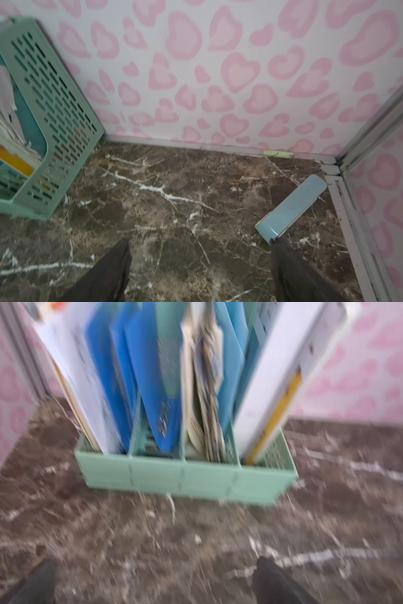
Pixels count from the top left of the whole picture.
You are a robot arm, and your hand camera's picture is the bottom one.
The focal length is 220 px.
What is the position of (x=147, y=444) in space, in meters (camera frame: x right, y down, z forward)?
(-0.103, -0.013, 0.391)

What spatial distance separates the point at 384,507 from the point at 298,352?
0.330 m

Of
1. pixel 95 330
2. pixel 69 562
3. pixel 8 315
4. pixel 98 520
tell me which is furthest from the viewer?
pixel 8 315

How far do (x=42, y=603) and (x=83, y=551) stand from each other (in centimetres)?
26.6

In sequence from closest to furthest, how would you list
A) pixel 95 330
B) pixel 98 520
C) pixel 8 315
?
pixel 95 330 < pixel 98 520 < pixel 8 315

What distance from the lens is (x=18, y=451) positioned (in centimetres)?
36.6

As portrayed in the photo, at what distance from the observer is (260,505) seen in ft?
1.325

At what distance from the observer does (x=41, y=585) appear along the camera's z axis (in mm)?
70

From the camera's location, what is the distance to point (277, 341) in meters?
0.264

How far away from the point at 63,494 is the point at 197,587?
0.840 feet

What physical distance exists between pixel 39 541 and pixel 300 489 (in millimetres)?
447

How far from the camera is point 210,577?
0.320 m

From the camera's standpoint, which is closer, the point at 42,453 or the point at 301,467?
the point at 42,453

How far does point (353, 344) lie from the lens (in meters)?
0.472

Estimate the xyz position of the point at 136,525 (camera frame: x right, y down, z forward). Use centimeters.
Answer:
(-10.5, 10.9, 33.7)

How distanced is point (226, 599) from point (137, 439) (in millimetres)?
248

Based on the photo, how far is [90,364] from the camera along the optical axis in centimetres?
24.1

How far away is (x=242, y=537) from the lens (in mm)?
364

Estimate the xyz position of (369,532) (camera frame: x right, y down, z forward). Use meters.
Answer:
(0.259, 0.119, 0.416)

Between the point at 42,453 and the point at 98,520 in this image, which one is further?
the point at 42,453

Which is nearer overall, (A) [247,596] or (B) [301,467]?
(A) [247,596]

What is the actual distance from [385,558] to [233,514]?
0.739 ft

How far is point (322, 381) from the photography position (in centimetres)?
52.5
